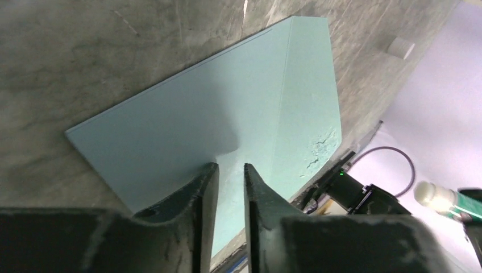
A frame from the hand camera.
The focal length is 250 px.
Determine the left-right offset of the green-and-white glue stick from the fingertips. Measure in m.
My estimate is 0.153 m to the right.

distance camera the green-and-white glue stick
Measure in m.
0.168 m, roughly.

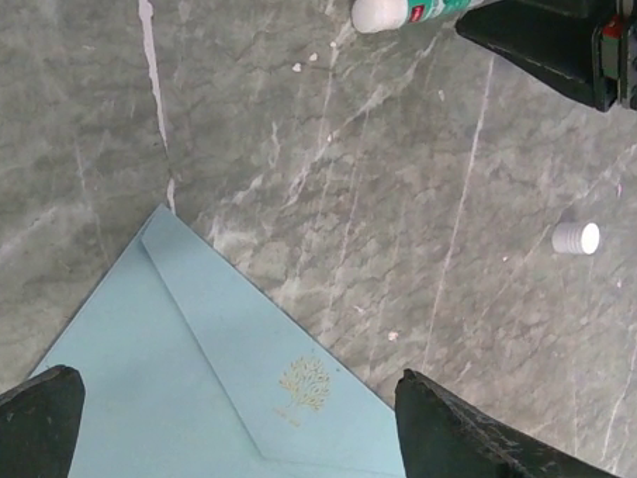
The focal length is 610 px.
Determine the left-right offset of the small white cap at (x=380, y=7) from the fingertips. Measure in m.
My estimate is 0.059 m to the right.

distance camera the small white cap at (x=380, y=7)
Measure in m.
0.278 m, roughly.

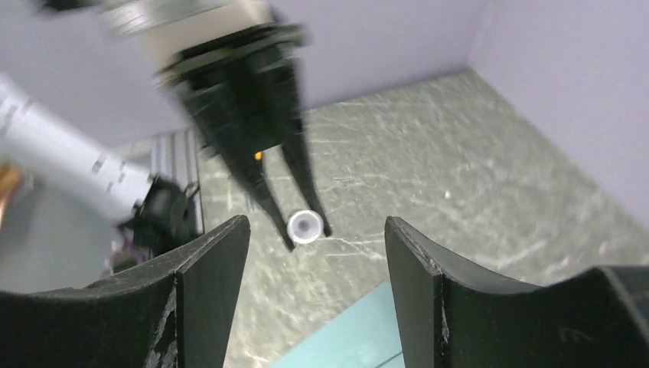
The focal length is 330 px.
Determine the left-right offset of the small white cap from the fingertips. Measure in m.
My estimate is 0.010 m to the left.

distance camera the small white cap
Measure in m.
0.200 m, roughly.

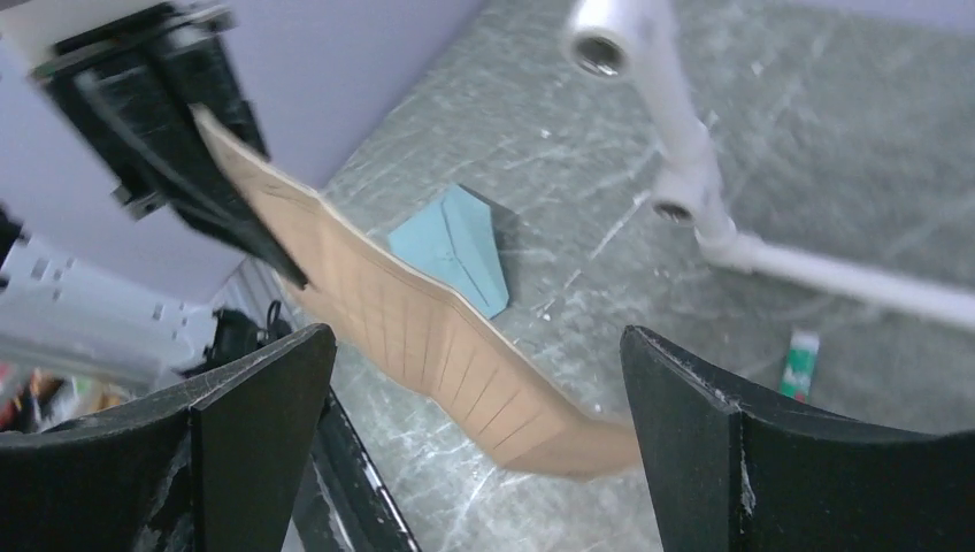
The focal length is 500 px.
Determine the left-right offset of the green glue stick from the fingertips. Measure in m.
My estimate is 0.251 m to the right.

distance camera the green glue stick
Measure in m.
0.395 m, roughly.

